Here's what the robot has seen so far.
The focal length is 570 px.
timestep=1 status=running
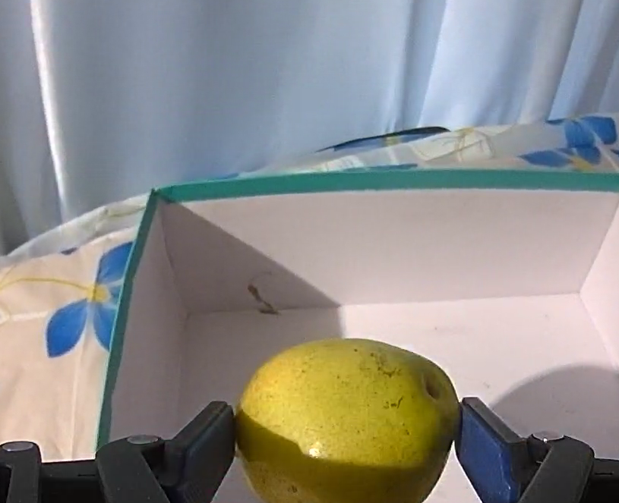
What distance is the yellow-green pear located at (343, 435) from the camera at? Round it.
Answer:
It's about 12 cm away.
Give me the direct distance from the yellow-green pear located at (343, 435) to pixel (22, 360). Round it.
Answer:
Around 30 cm, point to point.
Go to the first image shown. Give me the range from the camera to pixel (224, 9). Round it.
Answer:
Roughly 39 cm.
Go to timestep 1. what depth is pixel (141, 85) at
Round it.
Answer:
40 cm from the camera.
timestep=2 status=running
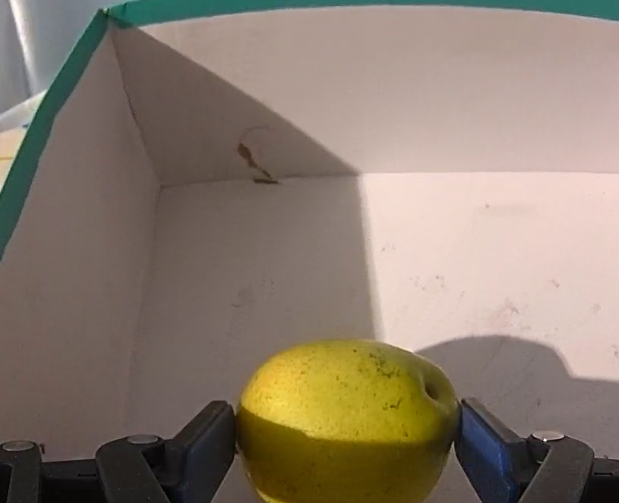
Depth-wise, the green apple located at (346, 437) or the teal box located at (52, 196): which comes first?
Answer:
The closer one is the green apple.
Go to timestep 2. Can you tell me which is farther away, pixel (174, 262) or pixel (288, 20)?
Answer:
Farther: pixel (174, 262)
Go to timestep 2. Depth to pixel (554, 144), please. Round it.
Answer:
I'd estimate 26 cm.
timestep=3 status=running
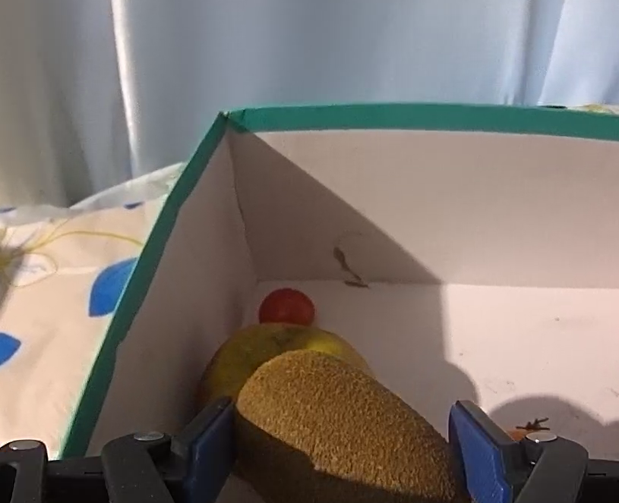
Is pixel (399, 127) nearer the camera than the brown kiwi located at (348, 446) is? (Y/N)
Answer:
N
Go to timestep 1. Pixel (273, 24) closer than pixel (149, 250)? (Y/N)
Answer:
N
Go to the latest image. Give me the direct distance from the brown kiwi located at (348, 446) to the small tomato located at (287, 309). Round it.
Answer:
Around 15 cm, point to point.
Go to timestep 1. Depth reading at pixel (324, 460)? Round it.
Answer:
Pixel (324, 460) sits about 12 cm away.
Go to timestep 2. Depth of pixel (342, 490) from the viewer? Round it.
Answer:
I'd say 12 cm.
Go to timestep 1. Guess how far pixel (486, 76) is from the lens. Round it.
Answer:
It's roughly 51 cm from the lens.
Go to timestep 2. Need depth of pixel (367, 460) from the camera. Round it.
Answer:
About 12 cm from the camera.
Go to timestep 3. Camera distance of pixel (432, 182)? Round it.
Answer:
Pixel (432, 182) sits about 25 cm away.
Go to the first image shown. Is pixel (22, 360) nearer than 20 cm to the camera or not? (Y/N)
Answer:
N
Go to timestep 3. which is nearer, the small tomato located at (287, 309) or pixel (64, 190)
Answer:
Closer: the small tomato located at (287, 309)
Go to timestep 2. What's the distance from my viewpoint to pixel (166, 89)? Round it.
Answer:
23 cm.
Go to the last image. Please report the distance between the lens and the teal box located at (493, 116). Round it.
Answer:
Roughly 23 cm.
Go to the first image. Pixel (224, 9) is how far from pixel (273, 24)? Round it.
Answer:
I'd say 4 cm.
